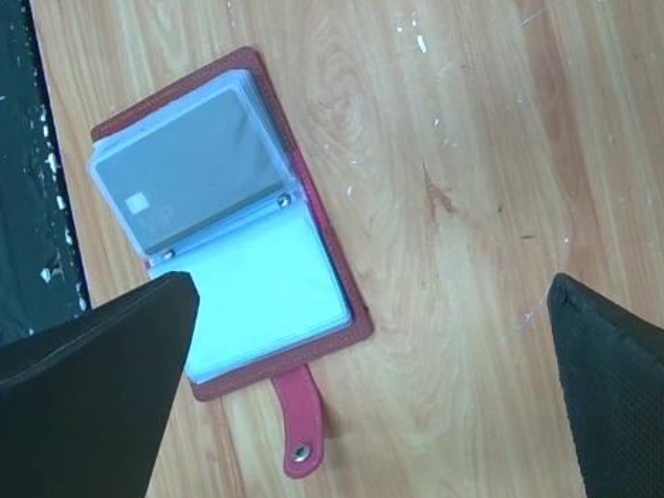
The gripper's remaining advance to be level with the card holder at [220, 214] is 11.4 cm.
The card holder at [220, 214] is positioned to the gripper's left.
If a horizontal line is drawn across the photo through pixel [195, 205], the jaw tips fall below it.
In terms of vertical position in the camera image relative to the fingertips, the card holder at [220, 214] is further up.
